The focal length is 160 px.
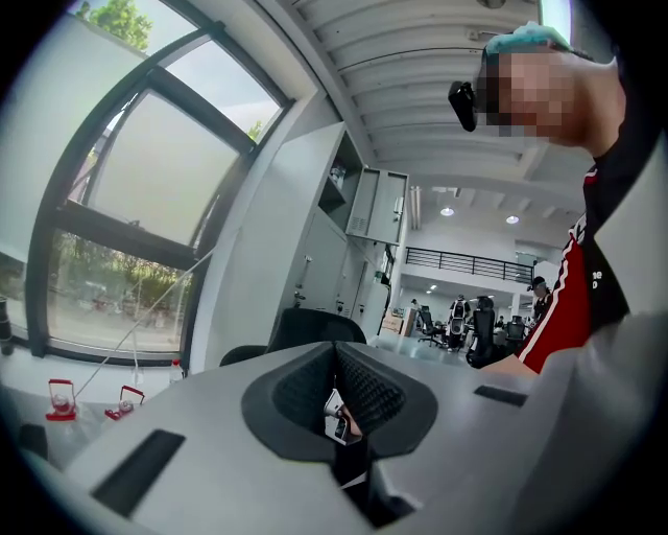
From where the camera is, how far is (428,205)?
5.582m

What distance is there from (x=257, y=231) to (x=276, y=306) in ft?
1.131

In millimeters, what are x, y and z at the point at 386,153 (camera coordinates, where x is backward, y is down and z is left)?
(-1792, -1500, -698)

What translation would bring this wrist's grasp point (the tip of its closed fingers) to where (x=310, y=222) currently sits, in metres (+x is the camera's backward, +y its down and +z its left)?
(-0.406, -0.200, 0.087)

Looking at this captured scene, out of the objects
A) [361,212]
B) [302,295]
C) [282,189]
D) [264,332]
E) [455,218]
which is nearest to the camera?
[264,332]

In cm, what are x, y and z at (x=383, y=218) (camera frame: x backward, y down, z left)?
(-75.1, -23.3, -24.6)

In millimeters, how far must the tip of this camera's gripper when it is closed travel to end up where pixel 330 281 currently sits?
581

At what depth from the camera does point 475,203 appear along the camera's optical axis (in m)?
4.909

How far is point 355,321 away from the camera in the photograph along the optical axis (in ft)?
3.436

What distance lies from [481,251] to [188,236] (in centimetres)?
755.9

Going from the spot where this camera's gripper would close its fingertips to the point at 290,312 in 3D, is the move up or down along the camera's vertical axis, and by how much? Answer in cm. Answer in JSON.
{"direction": "down", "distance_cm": 8.4}

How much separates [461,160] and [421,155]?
519 mm

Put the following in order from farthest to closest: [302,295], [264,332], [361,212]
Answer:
[361,212] > [302,295] > [264,332]

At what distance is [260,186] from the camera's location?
73.3 cm

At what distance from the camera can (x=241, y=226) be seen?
2.315 ft

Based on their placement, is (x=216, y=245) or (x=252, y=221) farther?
(x=216, y=245)

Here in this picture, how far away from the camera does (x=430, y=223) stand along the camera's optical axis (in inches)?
233.66

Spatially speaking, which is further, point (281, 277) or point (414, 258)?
point (414, 258)

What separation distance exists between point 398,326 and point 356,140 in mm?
5244

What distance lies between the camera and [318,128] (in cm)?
105.9

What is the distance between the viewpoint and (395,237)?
725 millimetres

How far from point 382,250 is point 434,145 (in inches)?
58.45

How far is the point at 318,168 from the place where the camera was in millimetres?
543

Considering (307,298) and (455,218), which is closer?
(307,298)

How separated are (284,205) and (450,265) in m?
7.224

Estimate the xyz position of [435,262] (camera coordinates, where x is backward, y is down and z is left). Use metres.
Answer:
(-5.981, -0.124, -4.256)

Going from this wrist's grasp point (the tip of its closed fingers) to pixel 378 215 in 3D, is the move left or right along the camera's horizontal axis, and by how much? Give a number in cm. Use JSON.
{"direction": "right", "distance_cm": 21.3}
